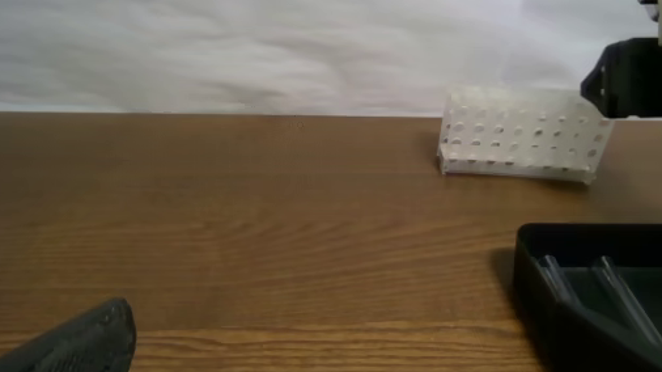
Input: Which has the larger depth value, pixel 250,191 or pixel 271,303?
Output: pixel 250,191
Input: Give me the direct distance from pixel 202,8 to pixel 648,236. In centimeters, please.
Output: 56.3 centimeters
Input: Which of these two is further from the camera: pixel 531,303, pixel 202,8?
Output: pixel 202,8
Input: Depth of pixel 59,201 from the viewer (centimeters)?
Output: 43.4 centimeters
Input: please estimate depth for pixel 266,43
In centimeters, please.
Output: 58.4 centimeters
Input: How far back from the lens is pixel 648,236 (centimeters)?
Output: 34.8 centimeters
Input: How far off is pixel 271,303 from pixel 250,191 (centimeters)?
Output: 16.0 centimeters
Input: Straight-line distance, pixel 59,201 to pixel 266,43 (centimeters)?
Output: 32.0 centimeters
